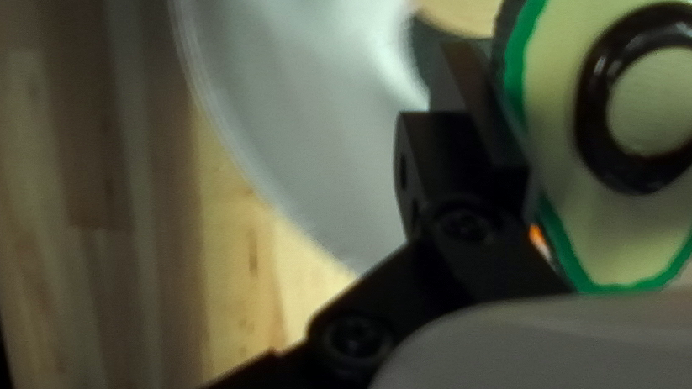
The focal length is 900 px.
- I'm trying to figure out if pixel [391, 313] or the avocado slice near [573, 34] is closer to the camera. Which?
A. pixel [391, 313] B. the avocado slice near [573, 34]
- A.
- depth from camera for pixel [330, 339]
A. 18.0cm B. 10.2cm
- B.
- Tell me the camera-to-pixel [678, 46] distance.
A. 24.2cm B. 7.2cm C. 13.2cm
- C.
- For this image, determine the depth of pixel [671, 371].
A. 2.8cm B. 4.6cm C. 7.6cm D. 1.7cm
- C.
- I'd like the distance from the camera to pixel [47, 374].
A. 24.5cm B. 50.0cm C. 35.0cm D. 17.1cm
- B.
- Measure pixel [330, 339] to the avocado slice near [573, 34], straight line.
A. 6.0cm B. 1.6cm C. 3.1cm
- A.
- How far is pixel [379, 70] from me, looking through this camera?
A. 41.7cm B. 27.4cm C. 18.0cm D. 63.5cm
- B.
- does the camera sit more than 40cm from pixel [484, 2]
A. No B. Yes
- A.
